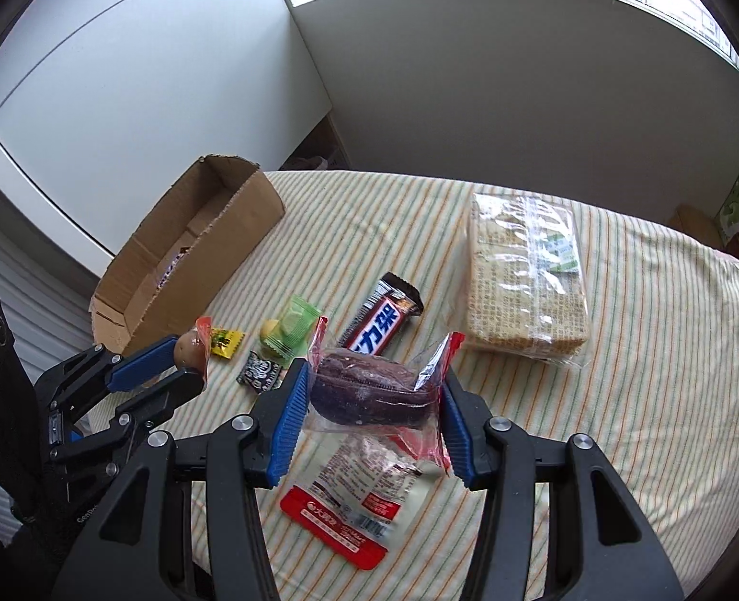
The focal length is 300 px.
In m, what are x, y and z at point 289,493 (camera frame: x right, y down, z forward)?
(-0.053, 0.131, 0.163)

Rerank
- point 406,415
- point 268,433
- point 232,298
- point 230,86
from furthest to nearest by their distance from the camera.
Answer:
point 230,86 → point 232,298 → point 406,415 → point 268,433

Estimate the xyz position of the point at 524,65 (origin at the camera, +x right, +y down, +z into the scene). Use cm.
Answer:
(29.9, -44.7, 37.0)

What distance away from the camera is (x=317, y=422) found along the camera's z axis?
0.114 metres

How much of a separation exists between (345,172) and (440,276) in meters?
0.169

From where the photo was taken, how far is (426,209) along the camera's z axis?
0.802 ft

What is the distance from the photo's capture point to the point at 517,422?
15.4cm

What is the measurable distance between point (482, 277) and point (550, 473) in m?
0.120

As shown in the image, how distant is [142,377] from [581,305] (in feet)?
0.870

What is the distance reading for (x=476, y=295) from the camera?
0.161 m

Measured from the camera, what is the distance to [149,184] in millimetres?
341

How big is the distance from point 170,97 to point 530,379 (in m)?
0.584

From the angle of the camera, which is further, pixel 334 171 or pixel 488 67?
pixel 488 67

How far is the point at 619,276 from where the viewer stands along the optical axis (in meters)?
0.168

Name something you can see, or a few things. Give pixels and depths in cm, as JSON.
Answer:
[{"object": "chocolate bar", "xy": [381, 320], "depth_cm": 19.2}, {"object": "red-edged packet", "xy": [354, 506], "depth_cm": 14.6}, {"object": "purple packet", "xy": [366, 391], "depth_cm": 10.6}]

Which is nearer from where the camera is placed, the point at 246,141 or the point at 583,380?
the point at 583,380

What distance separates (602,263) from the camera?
0.579ft

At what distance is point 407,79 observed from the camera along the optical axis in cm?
51.6
